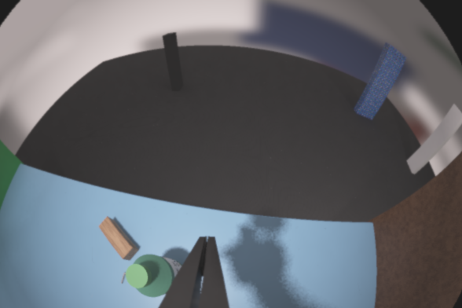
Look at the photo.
<question>What lateral offset separates the bottle near <155, 274> from the gripper's fingertips? Measure in inches. Roughly is fine. Write numbers in words.</question>
<answer>left by three inches</answer>
<question>In gripper coordinates, how is the block near <118, 239> offset from the fingertips? Measure in inches. Roughly is fine. Write numbers in words.</question>
<answer>left by eight inches, down by four inches, forward by six inches</answer>
<question>How far should the end effector advance along its axis to be level with the bottle near <155, 274>? Measure in inches. Roughly is fine. Write numbers in words.</question>
<answer>two inches</answer>
<question>In camera terms, does the TCP go up or down to point at the bottle near <155, 274>?</question>
<answer>down</answer>
